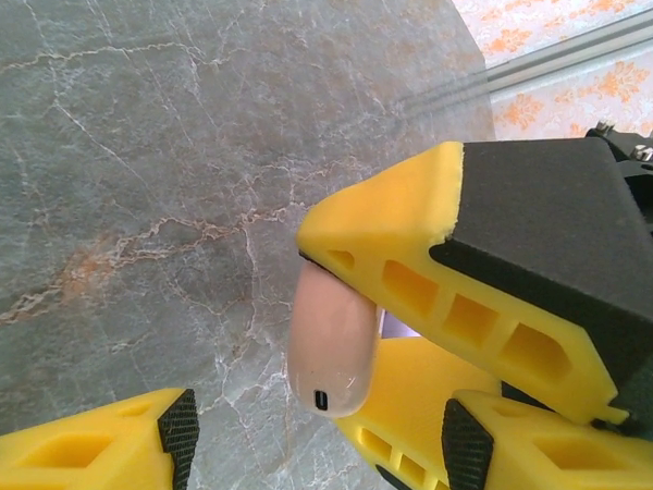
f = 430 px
- measured depth of pixel (226, 260): 15 cm.
- measured depth of pixel (189, 54): 15 cm.
- measured depth of pixel (268, 164): 18 cm.
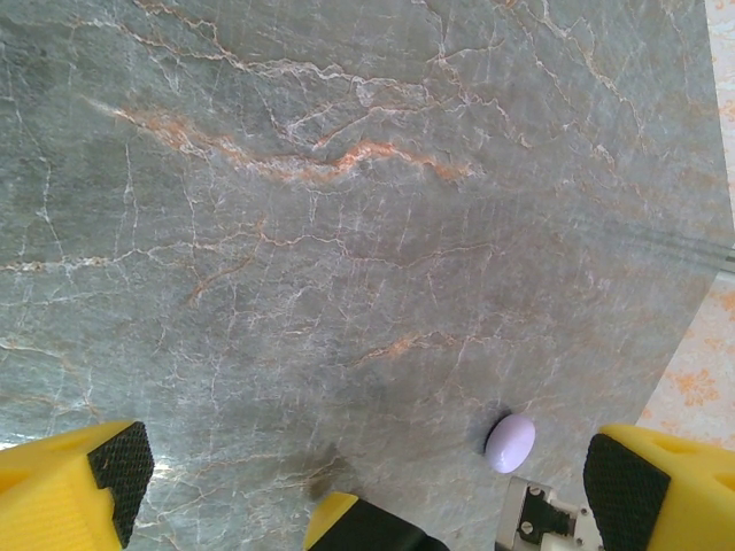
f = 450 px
- measured depth of pixel (543, 17): 24 cm.
- measured depth of pixel (347, 309): 22 cm.
- measured depth of pixel (172, 85): 15 cm.
